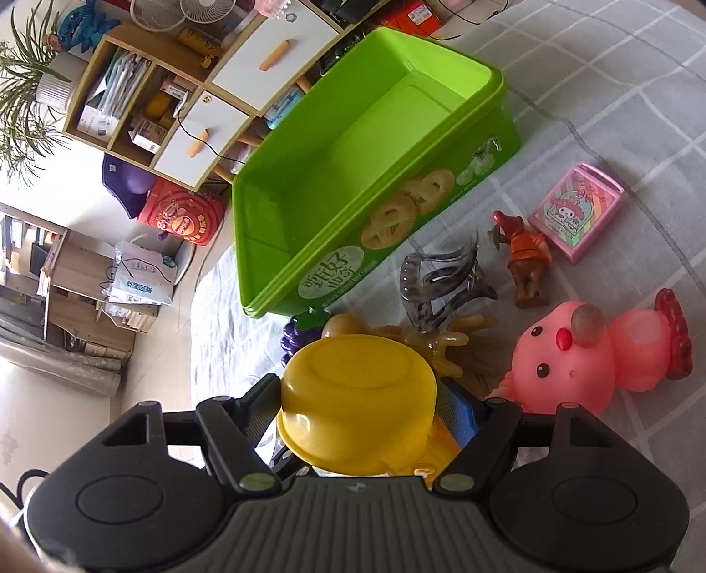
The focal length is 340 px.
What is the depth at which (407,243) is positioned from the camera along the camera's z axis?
243 mm

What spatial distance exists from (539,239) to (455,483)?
0.509ft

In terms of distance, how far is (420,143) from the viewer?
183 mm

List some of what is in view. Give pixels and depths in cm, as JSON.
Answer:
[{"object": "card box", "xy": [577, 213], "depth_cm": 15.9}, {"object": "figurine", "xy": [525, 260], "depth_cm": 16.9}, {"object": "rubber toy", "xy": [591, 356], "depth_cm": 10.7}, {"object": "yellow bowl", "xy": [359, 406], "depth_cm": 10.9}, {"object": "hair clip", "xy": [441, 278], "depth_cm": 17.2}]

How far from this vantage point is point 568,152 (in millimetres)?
180

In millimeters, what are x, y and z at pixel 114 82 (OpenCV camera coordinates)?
(-717, -631, 695)

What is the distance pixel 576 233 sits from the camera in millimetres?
157

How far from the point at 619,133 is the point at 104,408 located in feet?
9.41

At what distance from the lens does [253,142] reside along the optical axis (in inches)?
43.14

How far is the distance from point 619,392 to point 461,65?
0.743 feet

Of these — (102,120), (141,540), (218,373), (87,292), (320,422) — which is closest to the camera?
(141,540)

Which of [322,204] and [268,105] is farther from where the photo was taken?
[268,105]

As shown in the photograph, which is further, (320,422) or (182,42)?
(182,42)

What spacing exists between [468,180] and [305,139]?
0.21m

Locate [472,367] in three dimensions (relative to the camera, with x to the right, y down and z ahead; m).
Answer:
(0.067, 0.045, 0.180)

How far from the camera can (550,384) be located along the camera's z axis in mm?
117

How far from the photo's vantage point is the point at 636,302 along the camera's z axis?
133 mm

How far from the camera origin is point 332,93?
0.32 m
